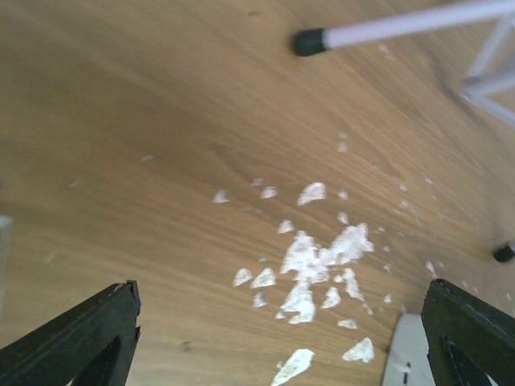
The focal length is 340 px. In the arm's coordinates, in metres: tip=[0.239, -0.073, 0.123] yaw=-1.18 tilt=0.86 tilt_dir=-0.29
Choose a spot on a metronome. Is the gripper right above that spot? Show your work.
Metronome: at (406, 356)
Spot straight below the gripper: (156, 275)
Gap right in the image ≈ 0.195 m
Gap up in the image ≈ -0.072 m
Image right, in the arm's axes = (cos(yaw), sin(yaw)) = (cos(-1.18), sin(-1.18)) = (0.381, -0.925)
Image up, in the arm's axes = (-sin(yaw), cos(yaw)) = (0.925, 0.381)
Move = gap right × image right + gap up × image up = 0.195 × (0.381, -0.925) + (-0.072) × (0.925, 0.381) = (0.008, -0.208) m
Target = tip + move = (0.239, -0.073) + (0.008, -0.208) = (0.247, -0.281) m
Distance to move = √(0.008² + (-0.208)²) = 0.208 m
Lined up (within 0.02 m)? 0.208 ≥ 0.02, so no
